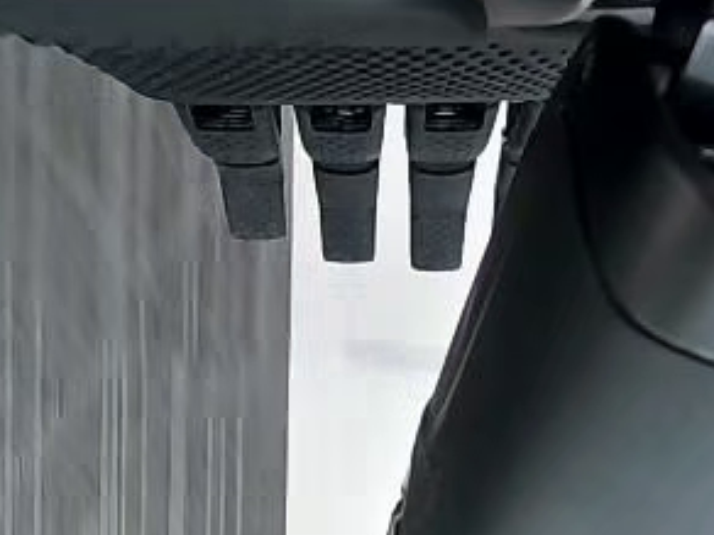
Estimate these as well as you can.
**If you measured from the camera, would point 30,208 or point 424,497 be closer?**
point 424,497

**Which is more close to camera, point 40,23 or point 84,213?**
point 40,23

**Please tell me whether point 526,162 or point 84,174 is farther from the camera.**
point 84,174

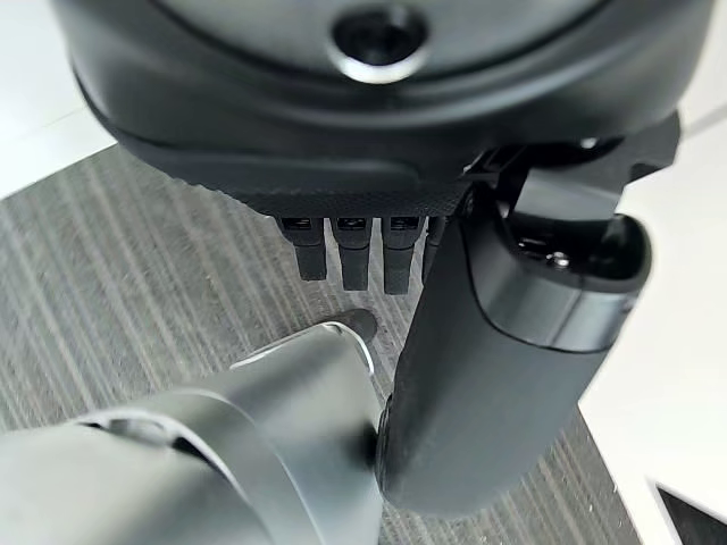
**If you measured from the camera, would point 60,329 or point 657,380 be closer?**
point 657,380

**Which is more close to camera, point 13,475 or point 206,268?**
point 13,475

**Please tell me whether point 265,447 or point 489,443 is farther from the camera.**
point 265,447

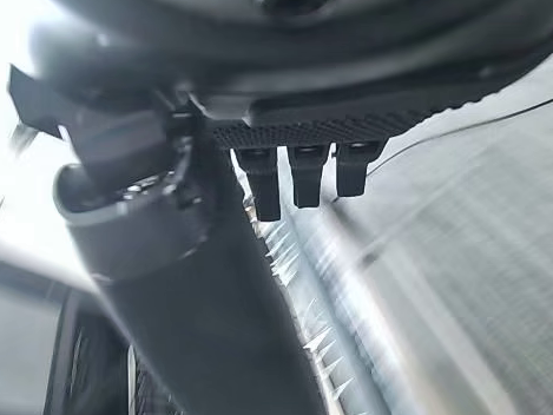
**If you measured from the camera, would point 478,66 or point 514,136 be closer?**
point 478,66

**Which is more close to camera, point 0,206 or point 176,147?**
point 176,147

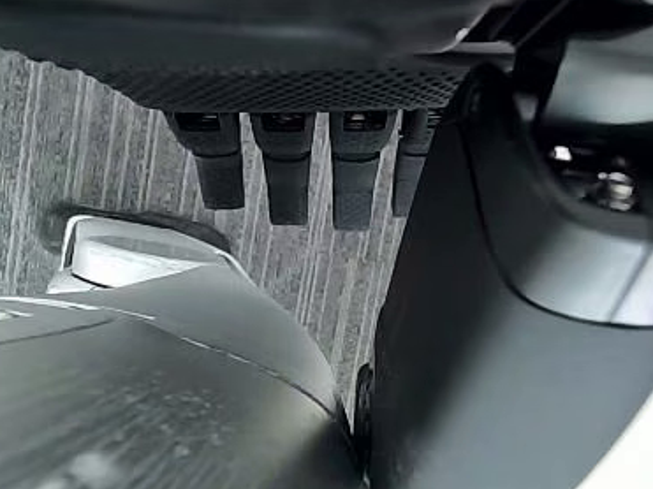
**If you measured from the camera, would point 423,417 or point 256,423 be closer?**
point 423,417

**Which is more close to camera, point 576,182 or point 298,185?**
point 576,182

